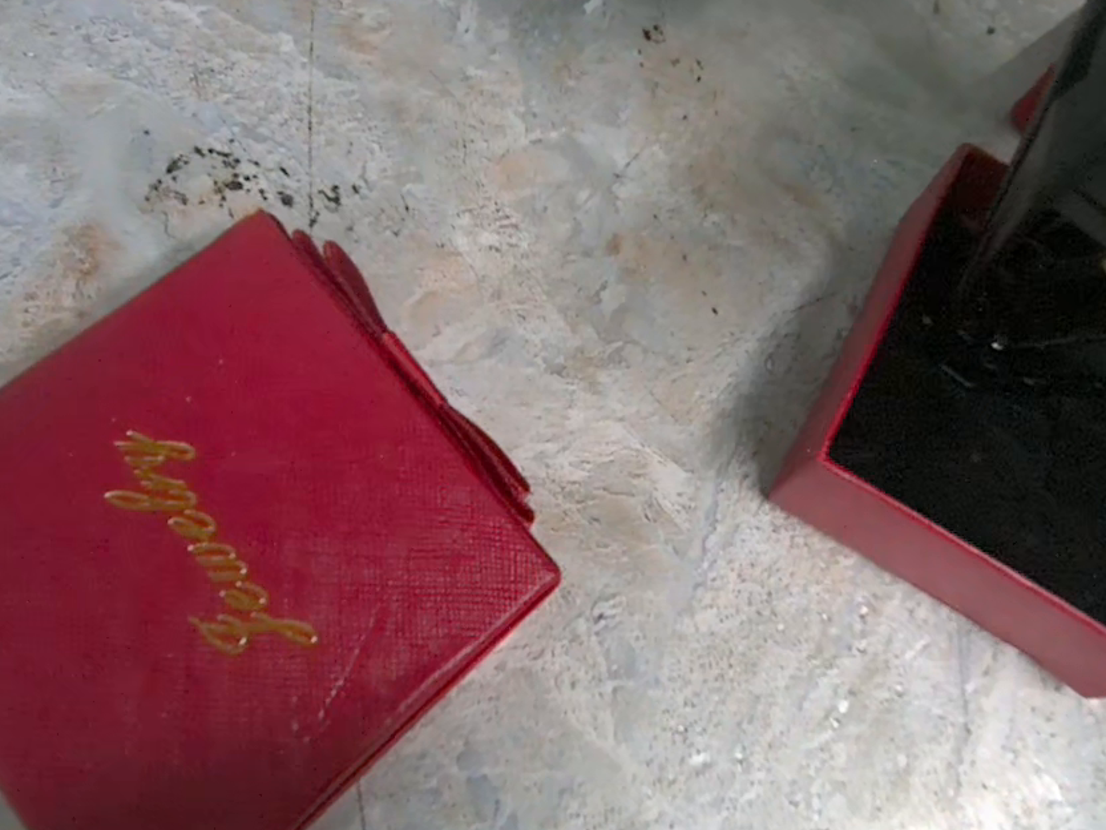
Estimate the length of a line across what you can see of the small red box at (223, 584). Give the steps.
Real span: about 8.3 cm
Opposite edges: (60, 349), (356, 776)
Apparent span = sqrt((356 - 60)^2 + (776 - 349)^2) = 520 px
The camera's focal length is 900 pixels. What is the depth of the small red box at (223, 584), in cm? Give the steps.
Depth = focal length * real span / apparent span = 900 * 8.3 / 520 = 14.4 cm
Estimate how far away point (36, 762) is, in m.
0.136
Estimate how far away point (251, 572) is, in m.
0.147
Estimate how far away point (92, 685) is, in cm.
14.0
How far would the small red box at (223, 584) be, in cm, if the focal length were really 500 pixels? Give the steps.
Depth = focal length * real span / apparent span = 500 * 8.3 / 520 = 8.0 cm
